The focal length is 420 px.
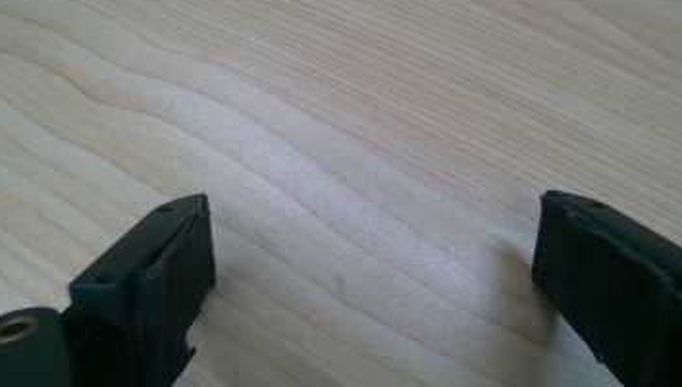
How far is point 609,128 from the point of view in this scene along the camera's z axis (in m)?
0.12

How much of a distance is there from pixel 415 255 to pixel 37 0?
0.16 metres

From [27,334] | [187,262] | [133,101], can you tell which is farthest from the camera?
[133,101]

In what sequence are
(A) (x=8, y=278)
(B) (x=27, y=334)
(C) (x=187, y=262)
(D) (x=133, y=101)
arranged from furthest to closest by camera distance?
(D) (x=133, y=101)
(A) (x=8, y=278)
(C) (x=187, y=262)
(B) (x=27, y=334)

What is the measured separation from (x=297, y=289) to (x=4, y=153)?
95 mm

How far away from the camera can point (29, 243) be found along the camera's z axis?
0.11 m

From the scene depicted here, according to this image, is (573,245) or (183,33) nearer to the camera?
(573,245)

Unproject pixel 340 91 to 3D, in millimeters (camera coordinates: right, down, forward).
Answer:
(0, -32, 131)

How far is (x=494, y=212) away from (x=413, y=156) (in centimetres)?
2.7

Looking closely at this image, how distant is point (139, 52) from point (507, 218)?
126 mm

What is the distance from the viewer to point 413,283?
0.10 m

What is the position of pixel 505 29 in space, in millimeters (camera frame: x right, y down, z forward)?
(57, -57, 145)

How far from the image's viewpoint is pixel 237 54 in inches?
5.41

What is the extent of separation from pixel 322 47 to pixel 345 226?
6.6 centimetres

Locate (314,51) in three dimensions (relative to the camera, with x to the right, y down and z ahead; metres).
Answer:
(-0.009, -0.048, 0.139)

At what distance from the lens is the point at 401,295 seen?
10.1 centimetres

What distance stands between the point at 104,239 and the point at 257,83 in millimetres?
63

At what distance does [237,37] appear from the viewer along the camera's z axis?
14.1 cm

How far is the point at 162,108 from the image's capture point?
12.7cm

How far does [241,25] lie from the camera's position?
14.4 cm

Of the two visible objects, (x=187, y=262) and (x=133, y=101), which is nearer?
(x=187, y=262)

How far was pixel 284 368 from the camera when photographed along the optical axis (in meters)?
0.09

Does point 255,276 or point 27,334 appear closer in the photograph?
point 27,334
